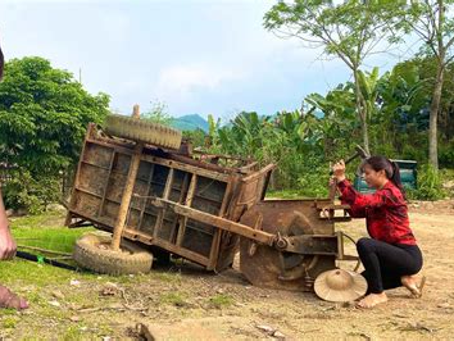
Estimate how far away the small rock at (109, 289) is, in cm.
523.2
